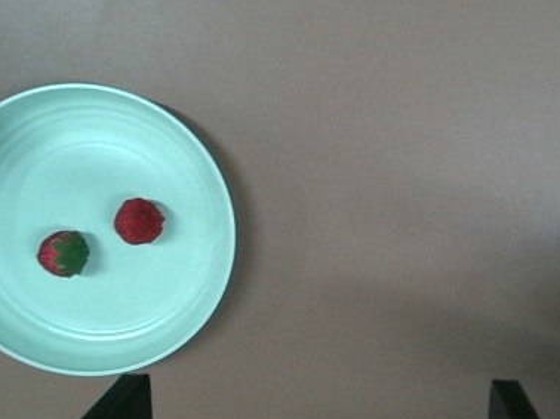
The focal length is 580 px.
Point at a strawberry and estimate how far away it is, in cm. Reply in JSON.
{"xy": [64, 250], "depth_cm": 37.5}
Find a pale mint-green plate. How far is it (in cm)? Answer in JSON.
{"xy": [54, 157], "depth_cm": 39.2}
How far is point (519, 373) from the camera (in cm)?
44.5
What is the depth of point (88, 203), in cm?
39.8
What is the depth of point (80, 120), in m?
0.387
